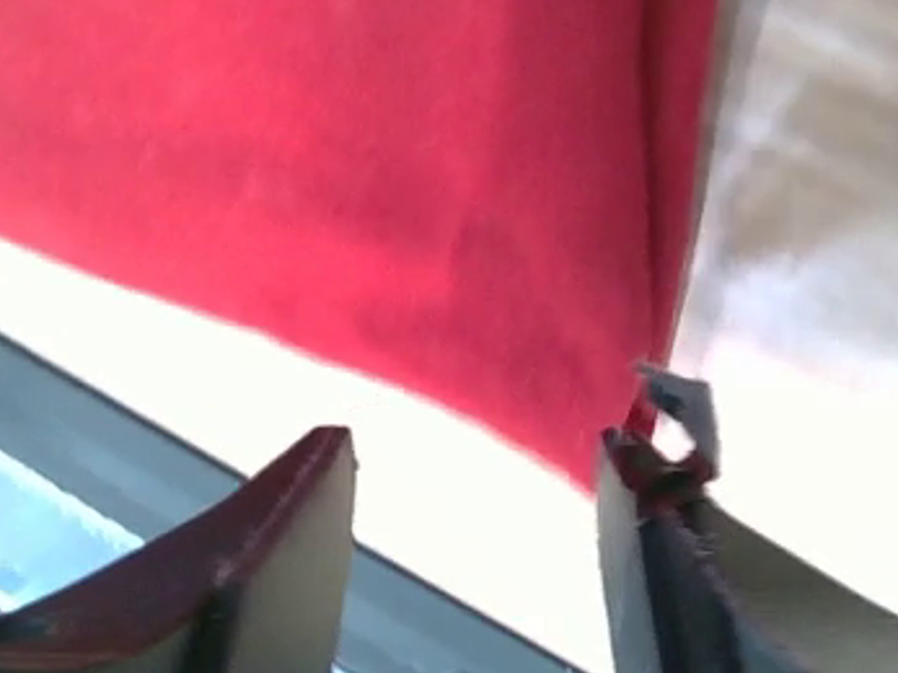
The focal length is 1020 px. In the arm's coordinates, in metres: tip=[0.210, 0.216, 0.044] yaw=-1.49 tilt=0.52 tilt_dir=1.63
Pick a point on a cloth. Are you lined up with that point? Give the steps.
Cloth: pixel (293, 16)
Going straight down, the gripper lands at: (548, 340)
Error right in the picture ≈ -0.044 m
Error up in the picture ≈ 0.044 m
Picture right, in the arm's axes = (cos(yaw), sin(yaw)) = (cos(-1.49), sin(-1.49)) = (0.081, -0.997)
Picture up, in the arm's axes = (-sin(yaw), cos(yaw)) = (0.997, 0.081)
Move = error right × picture right + error up × picture up = -0.044 × (0.081, -0.997) + 0.044 × (0.997, 0.081) = (0.040, 0.047) m
Target = tip + move = (0.210, 0.216) + (0.040, 0.047) = (0.250, 0.263) m
Length of the move = √(0.040² + 0.047²) = 0.062 m
Lined up (within 0.02 m)? 0.062 ≥ 0.02, so no
